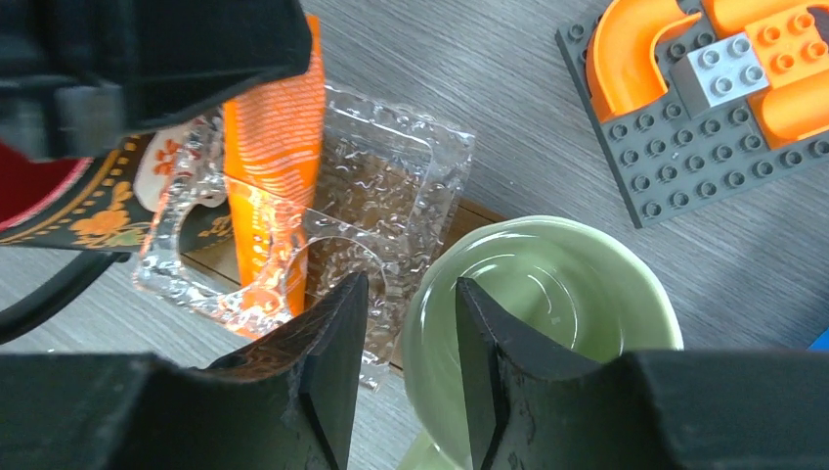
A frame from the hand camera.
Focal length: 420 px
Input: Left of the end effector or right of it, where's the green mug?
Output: Right.
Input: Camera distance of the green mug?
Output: Approximately 19.8 cm.
